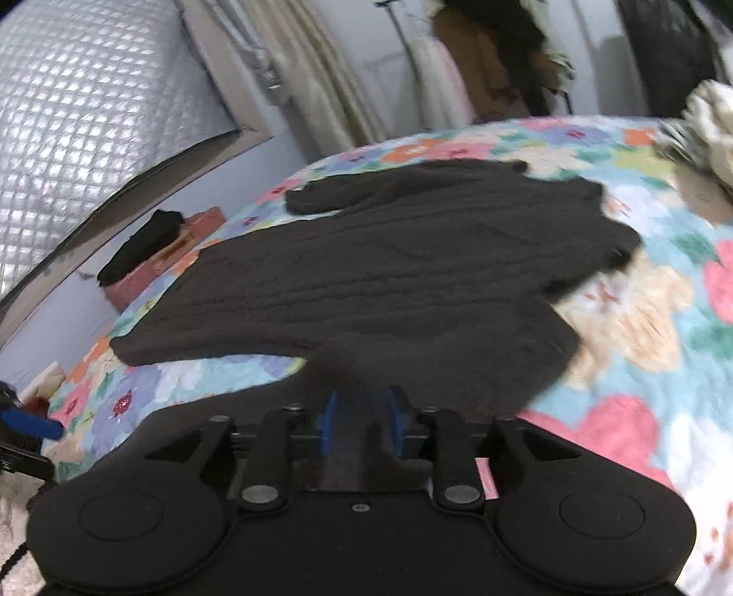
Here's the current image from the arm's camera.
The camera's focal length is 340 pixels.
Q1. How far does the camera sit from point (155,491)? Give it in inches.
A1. 2.0in

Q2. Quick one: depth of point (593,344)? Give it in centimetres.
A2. 19.5cm

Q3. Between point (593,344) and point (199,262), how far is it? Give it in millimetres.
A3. 699mm

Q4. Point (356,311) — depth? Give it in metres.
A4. 0.311m

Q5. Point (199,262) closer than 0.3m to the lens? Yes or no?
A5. no

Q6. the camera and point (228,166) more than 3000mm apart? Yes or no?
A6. no

